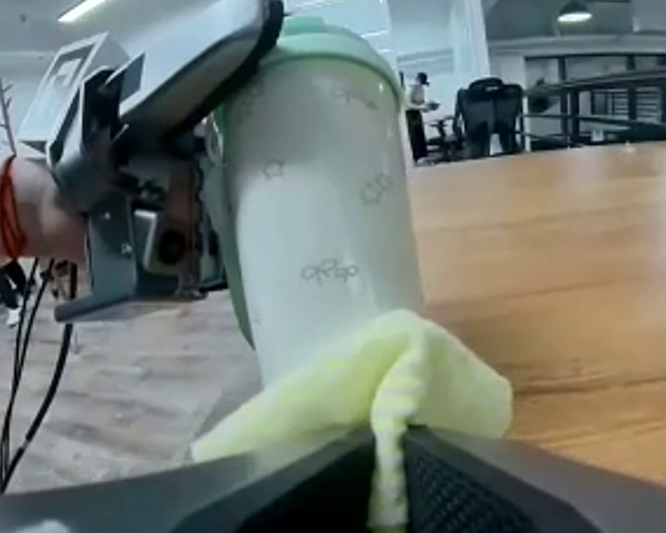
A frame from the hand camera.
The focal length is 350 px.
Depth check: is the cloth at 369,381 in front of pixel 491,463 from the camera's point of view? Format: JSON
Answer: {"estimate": false}
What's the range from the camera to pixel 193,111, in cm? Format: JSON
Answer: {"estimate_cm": 13.3}
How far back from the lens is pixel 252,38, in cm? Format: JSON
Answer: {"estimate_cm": 10.3}
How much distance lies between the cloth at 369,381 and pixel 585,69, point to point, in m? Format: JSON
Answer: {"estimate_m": 6.548}
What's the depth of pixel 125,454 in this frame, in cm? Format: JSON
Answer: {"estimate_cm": 120.1}
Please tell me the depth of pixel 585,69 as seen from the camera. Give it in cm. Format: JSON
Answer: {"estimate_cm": 427.1}
